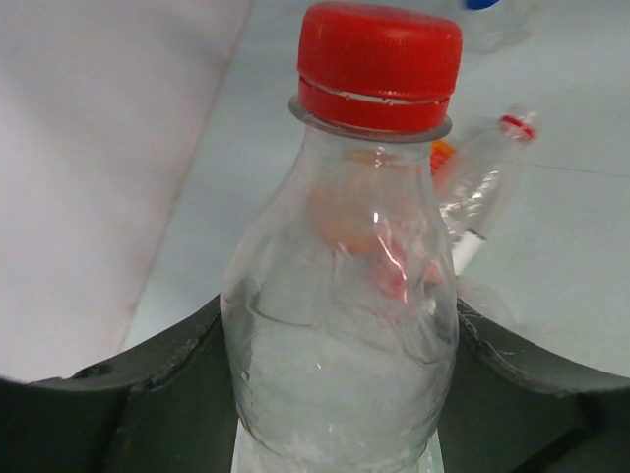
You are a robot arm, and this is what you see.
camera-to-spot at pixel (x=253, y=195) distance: 54.1 centimeters
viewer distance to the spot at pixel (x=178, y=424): 8.3 centimeters
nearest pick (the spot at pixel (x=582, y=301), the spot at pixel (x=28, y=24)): the spot at pixel (x=582, y=301)
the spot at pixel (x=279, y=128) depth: 54.0 centimeters
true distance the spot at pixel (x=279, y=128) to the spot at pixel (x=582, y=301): 38.9 centimeters
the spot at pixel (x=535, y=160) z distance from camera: 33.9 centimeters
